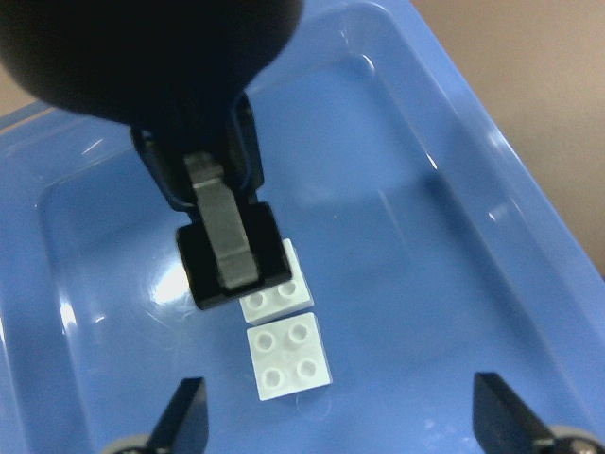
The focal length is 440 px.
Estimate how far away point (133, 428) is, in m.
0.211
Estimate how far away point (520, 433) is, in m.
0.113
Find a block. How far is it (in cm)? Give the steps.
Location: (286, 347)
Endpoints: (278, 321), (296, 391)
Size in pixels = sqrt((296 - 278)^2 + (391 - 321)^2) = 72 px
Actual size ≈ 3.1 cm
Depth = focal length * actual size / size in pixels = 440 * 3.1 / 72 = 18.9 cm
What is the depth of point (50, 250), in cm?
24.7
